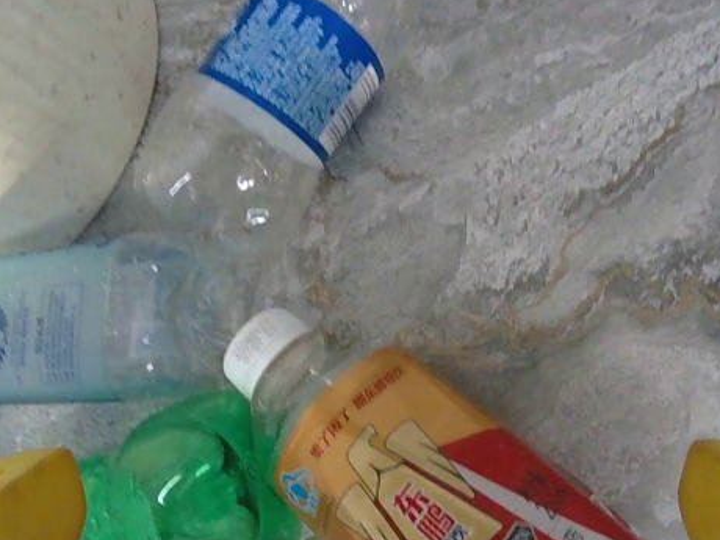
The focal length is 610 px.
Numbering the items starting from the image's right edge, which gets number 1, the red-orange labelled bottle near 453,511 or the pale-labelled bottle near 46,323?

The red-orange labelled bottle

To push the red-orange labelled bottle near 453,511 away from the pale-labelled bottle near 46,323, should I put my hand on the left or right side of the red-orange labelled bottle near 453,511, as seen from the camera?

Left

